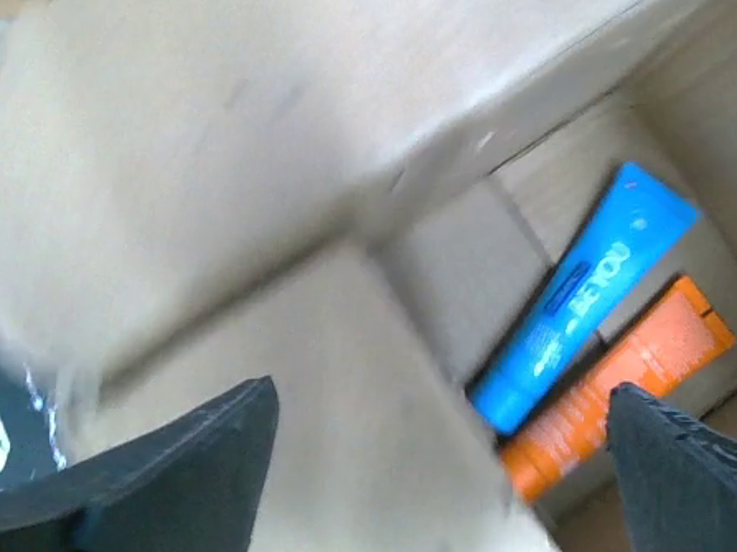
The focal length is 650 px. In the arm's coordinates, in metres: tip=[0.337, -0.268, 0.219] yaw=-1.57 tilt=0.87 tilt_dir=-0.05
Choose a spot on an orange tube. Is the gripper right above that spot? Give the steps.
Orange tube: pixel (681, 335)
Spot straight below the gripper: (435, 382)
Gap right in the picture ≈ 0.134 m
Gap up in the picture ≈ 0.009 m
Picture right, in the arm's axes = (cos(yaw), sin(yaw)) = (cos(-1.57), sin(-1.57)) = (0.001, -1.000)
Picture up, in the arm's axes = (-sin(yaw), cos(yaw)) = (1.000, 0.001)
Move = gap right * picture right + gap up * picture up = 0.134 * (0.001, -1.000) + 0.009 * (1.000, 0.001) = (0.009, -0.134) m
New position = tip + move = (0.337, -0.268) + (0.009, -0.134) = (0.346, -0.402) m
Length of the move = sqrt(0.009^2 + (-0.134)^2) = 0.134 m
Lined up (within 0.02 m)? 0.134 >= 0.02, so no
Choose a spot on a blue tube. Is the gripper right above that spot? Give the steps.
Blue tube: pixel (640, 219)
Spot straight below the gripper: (435, 382)
Gap right in the picture ≈ 0.110 m
Gap up in the picture ≈ 0.067 m
Picture right, in the arm's axes = (cos(yaw), sin(yaw)) = (cos(-1.57), sin(-1.57)) = (0.001, -1.000)
Picture up, in the arm's axes = (-sin(yaw), cos(yaw)) = (1.000, 0.001)
Move = gap right * picture right + gap up * picture up = 0.110 * (0.001, -1.000) + 0.067 * (1.000, 0.001) = (0.067, -0.110) m
New position = tip + move = (0.337, -0.268) + (0.067, -0.110) = (0.404, -0.378) m
Length of the move = sqrt(0.067^2 + (-0.110)^2) = 0.129 m
Lined up (within 0.02 m)? 0.129 >= 0.02, so no
